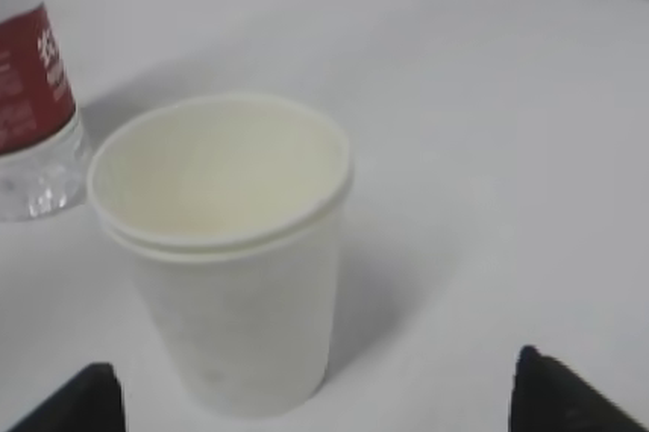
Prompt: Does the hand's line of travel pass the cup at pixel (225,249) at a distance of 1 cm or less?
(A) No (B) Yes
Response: (A) No

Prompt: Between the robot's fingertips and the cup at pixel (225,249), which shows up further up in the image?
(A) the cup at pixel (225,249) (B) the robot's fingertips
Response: (A) the cup at pixel (225,249)

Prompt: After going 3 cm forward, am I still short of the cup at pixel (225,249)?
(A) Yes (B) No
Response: (A) Yes

